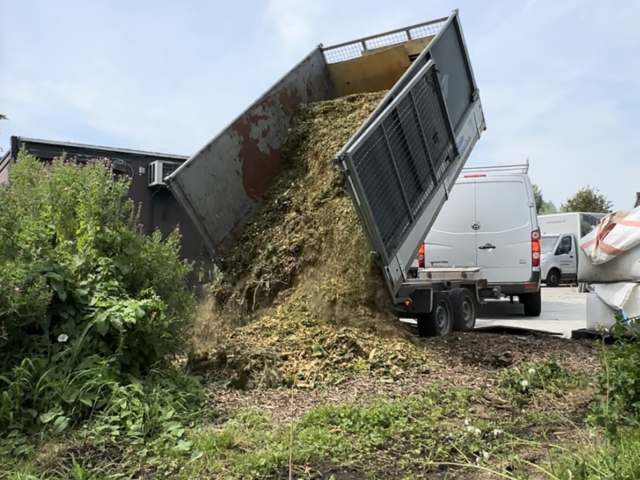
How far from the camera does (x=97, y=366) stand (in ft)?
11.3

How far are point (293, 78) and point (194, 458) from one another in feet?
16.0

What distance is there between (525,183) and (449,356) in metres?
5.49

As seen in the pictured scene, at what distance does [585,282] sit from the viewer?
6.55 meters

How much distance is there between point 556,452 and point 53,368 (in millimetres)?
2828

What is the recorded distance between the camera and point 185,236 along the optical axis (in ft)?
23.9

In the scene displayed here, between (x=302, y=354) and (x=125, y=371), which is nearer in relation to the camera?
(x=125, y=371)

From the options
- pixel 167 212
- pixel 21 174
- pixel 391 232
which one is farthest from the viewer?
pixel 167 212

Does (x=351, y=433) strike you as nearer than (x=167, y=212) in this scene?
Yes

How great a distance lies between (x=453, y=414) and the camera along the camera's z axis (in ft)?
12.2

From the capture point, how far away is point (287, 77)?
261 inches

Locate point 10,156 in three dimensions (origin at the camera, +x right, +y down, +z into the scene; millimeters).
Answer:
(-3831, -1037, 7073)

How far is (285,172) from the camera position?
251 inches

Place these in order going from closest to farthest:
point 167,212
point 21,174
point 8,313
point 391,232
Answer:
point 8,313 < point 21,174 < point 391,232 < point 167,212

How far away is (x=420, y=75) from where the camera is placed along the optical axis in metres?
5.54

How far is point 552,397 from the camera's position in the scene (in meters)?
4.11

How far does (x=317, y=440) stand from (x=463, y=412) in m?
1.10

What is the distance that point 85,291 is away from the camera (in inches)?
145

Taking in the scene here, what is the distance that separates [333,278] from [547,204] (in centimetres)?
6171

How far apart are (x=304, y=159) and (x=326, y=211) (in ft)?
3.10

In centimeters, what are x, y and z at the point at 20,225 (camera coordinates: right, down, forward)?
(-196, -9, 374)

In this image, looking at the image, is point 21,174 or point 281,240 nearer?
point 21,174

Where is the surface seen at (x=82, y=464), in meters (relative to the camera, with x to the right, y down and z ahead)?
(-1.18, 1.12, 2.84)
